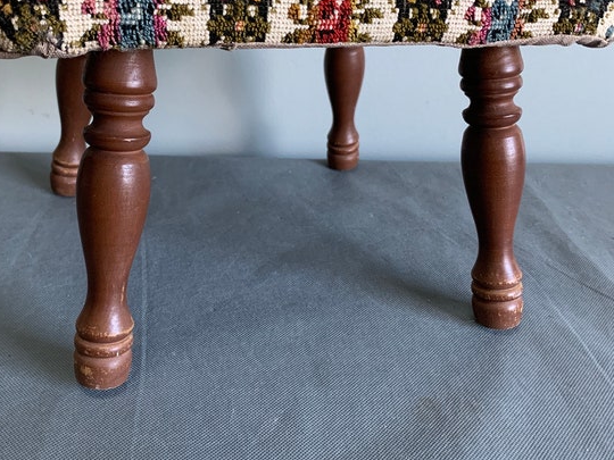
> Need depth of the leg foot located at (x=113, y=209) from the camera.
About 53 cm.
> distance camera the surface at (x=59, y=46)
49 cm or so.
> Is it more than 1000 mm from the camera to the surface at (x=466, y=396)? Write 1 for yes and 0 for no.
0
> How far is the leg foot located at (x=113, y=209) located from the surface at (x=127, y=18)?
Looks like 9 cm.
